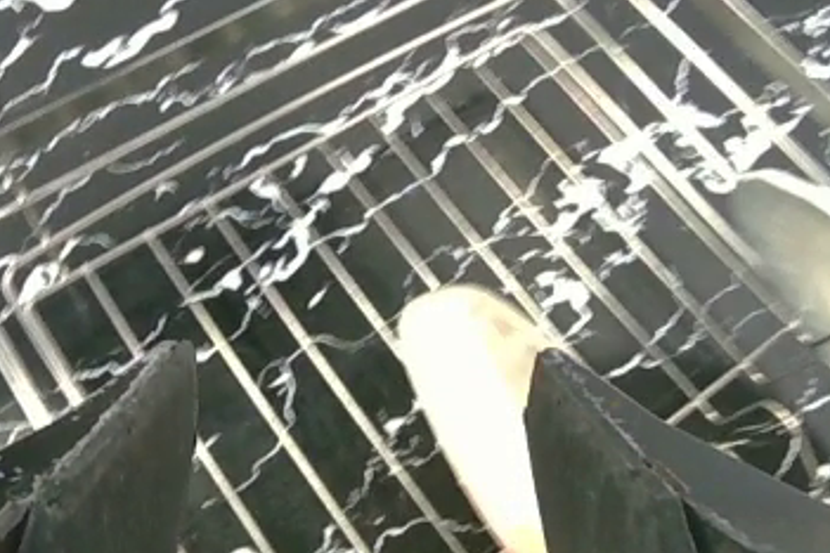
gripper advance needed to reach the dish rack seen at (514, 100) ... 28.4 centimeters.
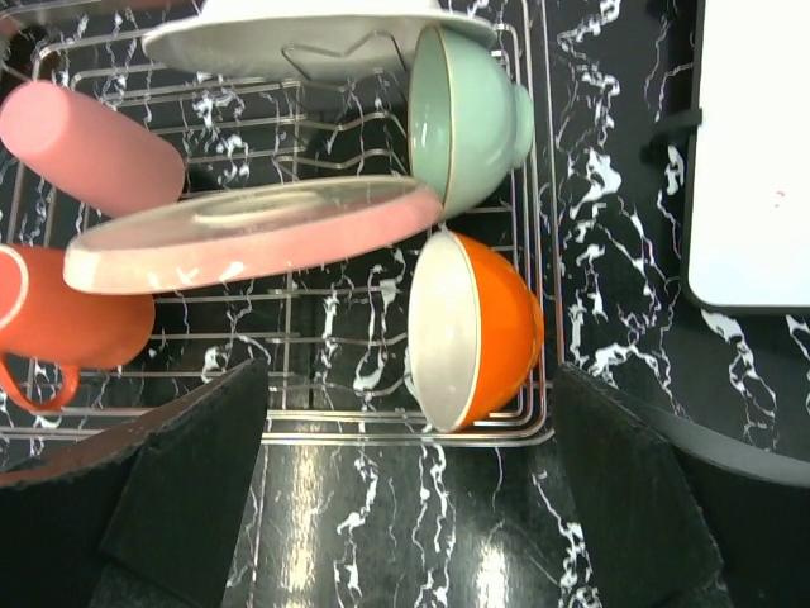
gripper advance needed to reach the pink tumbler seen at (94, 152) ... 21.5 centimeters.
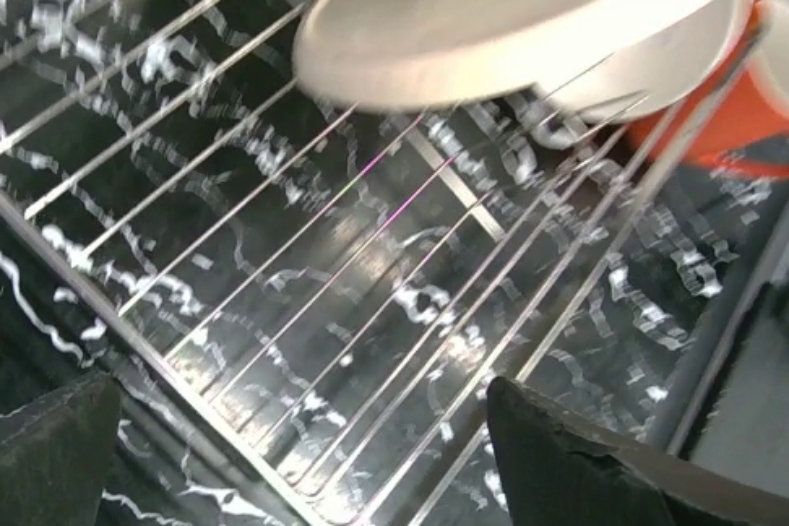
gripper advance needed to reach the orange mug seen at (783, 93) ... 28.0 centimeters.
